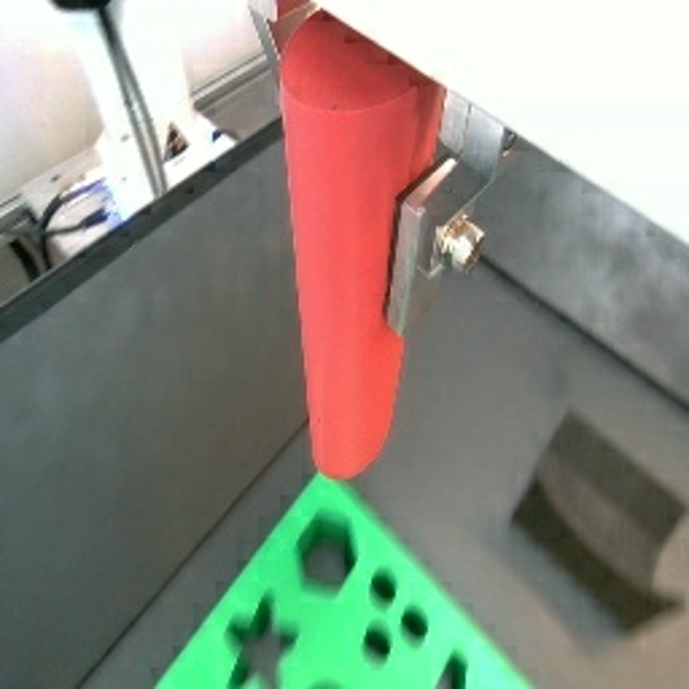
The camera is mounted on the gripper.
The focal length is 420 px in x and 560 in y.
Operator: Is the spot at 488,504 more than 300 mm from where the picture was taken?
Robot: yes
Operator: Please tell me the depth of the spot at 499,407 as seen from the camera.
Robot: around 484 mm
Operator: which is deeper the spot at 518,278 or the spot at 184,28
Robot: the spot at 184,28
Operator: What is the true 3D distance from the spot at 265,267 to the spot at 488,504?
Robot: around 294 mm
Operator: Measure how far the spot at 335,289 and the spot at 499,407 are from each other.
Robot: around 400 mm
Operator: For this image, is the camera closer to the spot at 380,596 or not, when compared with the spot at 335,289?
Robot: no
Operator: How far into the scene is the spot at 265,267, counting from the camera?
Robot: around 439 mm
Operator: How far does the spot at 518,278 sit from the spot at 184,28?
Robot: around 716 mm
